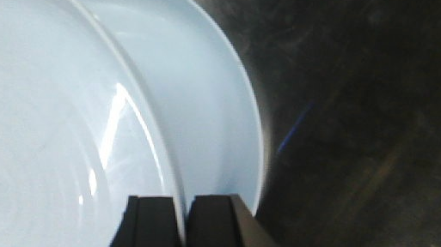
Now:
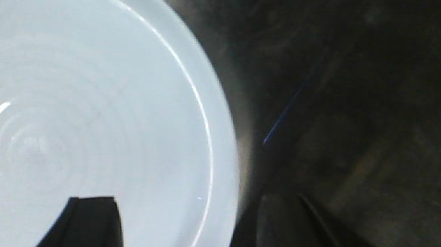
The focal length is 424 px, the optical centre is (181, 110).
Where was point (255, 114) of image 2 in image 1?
[275, 103]
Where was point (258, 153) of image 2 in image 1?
[278, 137]
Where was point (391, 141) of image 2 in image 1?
[396, 123]
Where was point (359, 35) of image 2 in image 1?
[364, 33]
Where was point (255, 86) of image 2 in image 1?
[275, 78]
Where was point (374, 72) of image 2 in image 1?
[378, 64]
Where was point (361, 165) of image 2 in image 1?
[370, 145]
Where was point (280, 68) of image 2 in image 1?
[296, 62]
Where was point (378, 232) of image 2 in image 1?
[388, 206]
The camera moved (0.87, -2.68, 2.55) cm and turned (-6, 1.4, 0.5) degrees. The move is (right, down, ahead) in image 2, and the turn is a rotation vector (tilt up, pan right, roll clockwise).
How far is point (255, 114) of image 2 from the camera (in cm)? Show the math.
In image 1: (275, 103)
Lens distortion: small
Without the rotation = (275, 103) rotated by (6, -1.4, -0.5) degrees = (265, 58)
Shift in y = 58 - 114 = -56 px
Pixels from centre = 58 - 110 = -52 px
Depth = (focal length * move down - pixels from centre * move ahead) / shift = (424 * (-2.68) - (-52) * 2.55) / (-56) = (-1136.32 - (-132.6)) / (-56) = -1003.72 / (-56) = 17.9 cm
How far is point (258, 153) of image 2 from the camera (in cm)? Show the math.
In image 1: (278, 137)
Lens distortion: small
Without the rotation = (278, 137) rotated by (6, -1.4, -0.5) degrees = (267, 92)
Shift in y = 92 - 153 = -61 px
Pixels from centre = 92 - 110 = -18 px
Depth = (focal length * move down - pixels from centre * move ahead) / shift = (424 * (-2.68) - (-18) * 2.55) / (-61) = (-1136.32 - (-45.9)) / (-61) = -1090.42 / (-61) = 17.9 cm
